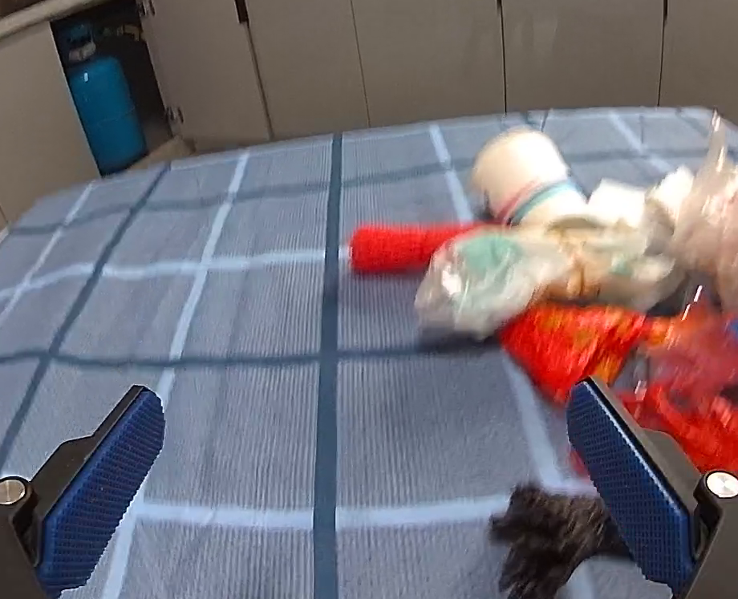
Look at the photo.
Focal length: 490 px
farther from viewpoint the point at column 612, row 296 vs the point at column 261, row 312: the point at column 261, row 312
farther from viewpoint the point at column 172, row 4 vs the point at column 162, row 482: the point at column 172, row 4
farther from viewpoint the point at column 96, row 410 vs the point at column 109, row 31: the point at column 109, row 31
depth of the point at column 540, row 224: 289 millimetres
the point at column 109, row 31 ↔ the point at column 162, row 482 distance: 1934 millimetres
